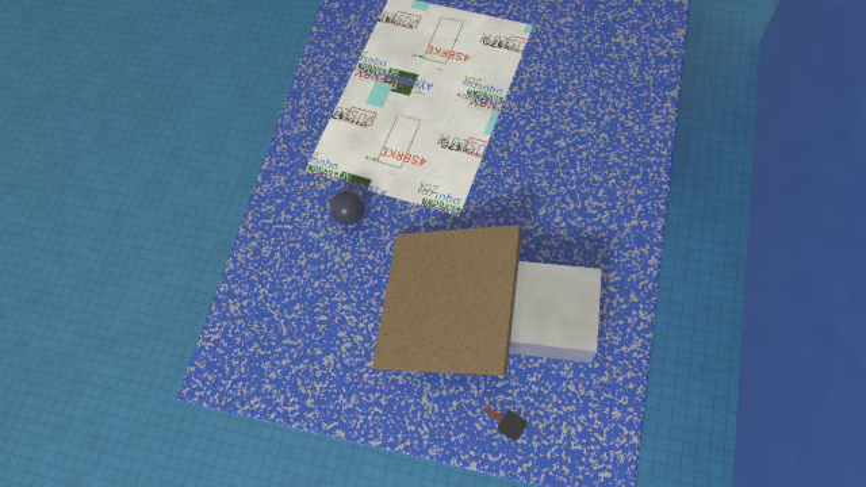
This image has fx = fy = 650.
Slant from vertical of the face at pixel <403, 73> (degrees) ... 90
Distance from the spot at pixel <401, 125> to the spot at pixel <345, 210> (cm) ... 15.3
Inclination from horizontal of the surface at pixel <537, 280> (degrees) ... 0
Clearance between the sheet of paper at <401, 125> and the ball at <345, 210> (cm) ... 2.2
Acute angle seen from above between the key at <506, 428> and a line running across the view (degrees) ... 34
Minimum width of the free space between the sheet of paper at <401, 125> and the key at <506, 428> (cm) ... 22.6
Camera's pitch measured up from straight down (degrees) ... 23
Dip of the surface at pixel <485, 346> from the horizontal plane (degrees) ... 22
